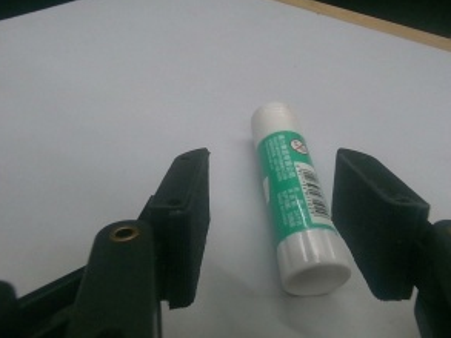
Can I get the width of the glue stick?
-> 2.3 centimetres
